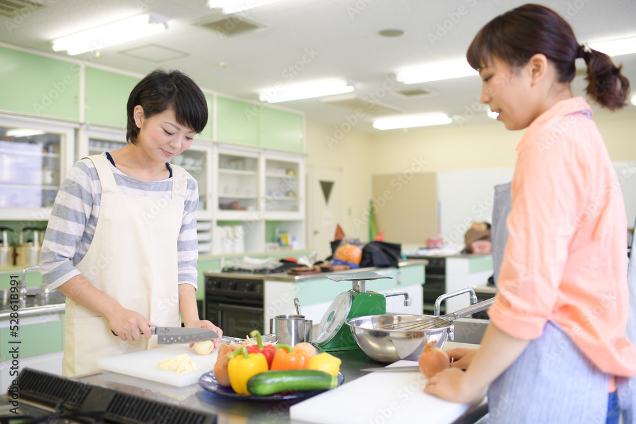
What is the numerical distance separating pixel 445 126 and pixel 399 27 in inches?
184

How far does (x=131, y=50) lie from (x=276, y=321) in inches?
148

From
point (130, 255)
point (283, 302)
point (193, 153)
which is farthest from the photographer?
point (193, 153)

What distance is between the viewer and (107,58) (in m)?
4.70

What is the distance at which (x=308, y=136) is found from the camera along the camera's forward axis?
7961 mm

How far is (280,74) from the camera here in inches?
210

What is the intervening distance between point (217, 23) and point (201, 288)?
2.43m

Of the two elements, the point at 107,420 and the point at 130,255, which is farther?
the point at 130,255

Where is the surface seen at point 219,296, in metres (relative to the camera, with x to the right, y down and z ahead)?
(-0.76, 0.65, 3.99)

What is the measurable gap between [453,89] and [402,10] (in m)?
2.36

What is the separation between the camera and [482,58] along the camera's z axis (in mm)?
968

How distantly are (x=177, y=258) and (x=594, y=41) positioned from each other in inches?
165

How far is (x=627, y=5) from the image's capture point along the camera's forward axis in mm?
3590

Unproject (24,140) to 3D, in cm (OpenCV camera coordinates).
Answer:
(-249, -61, 442)

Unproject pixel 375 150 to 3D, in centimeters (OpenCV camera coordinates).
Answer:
(104, -111, 938)

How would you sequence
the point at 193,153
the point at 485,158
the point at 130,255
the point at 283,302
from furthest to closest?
1. the point at 485,158
2. the point at 193,153
3. the point at 283,302
4. the point at 130,255

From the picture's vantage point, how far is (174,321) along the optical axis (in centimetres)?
164

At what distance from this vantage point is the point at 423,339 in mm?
1343

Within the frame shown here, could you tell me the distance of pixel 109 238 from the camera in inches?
58.9

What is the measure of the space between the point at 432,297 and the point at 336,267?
7.32 feet

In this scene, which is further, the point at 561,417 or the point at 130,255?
the point at 130,255

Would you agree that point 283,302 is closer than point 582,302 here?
No

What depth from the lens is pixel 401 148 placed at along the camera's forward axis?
9.10 metres
